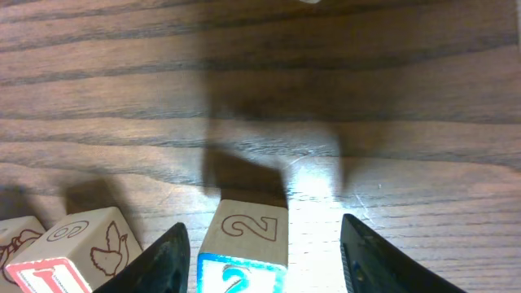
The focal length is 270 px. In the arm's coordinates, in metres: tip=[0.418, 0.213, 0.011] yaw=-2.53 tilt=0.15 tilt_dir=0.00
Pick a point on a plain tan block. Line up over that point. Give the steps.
Plain tan block: at (22, 230)
Where the gripper would land: (257, 242)
Error right in the picture ~ -0.110 m
Error up in the picture ~ -0.013 m (measured in the arm's xy plane; from this camera angle, the point appears above the landing spot)
Picture right, in the arm's axes = (cos(yaw), sin(yaw)) = (cos(-2.53), sin(-2.53)) = (-0.819, -0.574)
Picture up, in the arm's axes = (-sin(yaw), cos(yaw)) = (0.574, -0.819)
Move = error right * picture right + error up * picture up = -0.110 * (-0.819, -0.574) + (-0.013) * (0.574, -0.819) = (0.083, 0.074) m
Target = tip + move = (0.418, 0.213) + (0.083, 0.074) = (0.501, 0.287) m
Length of the move = sqrt(0.083**2 + 0.074**2) = 0.111 m
Lined up before moving (within 0.02 m)? 0.111 >= 0.02, so no
